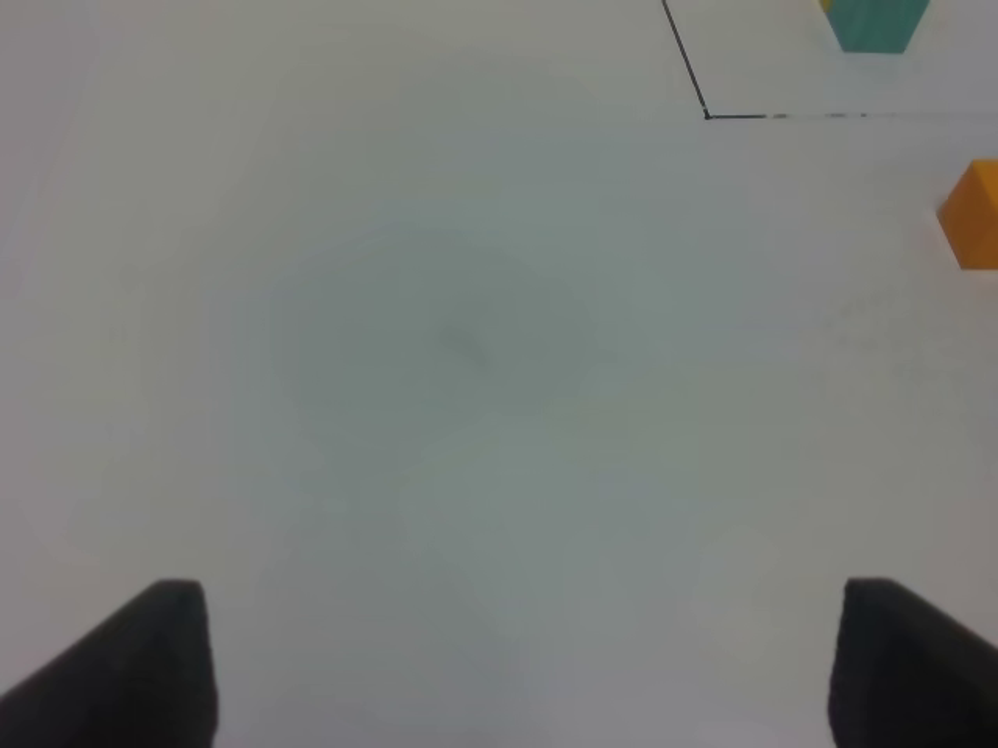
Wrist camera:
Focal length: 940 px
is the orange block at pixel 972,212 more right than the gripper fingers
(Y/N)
Y
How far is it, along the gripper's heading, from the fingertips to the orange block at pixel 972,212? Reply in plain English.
Looking down the gripper's axis, the fingertips are behind the orange block at pixel 972,212 by 14.6 in.
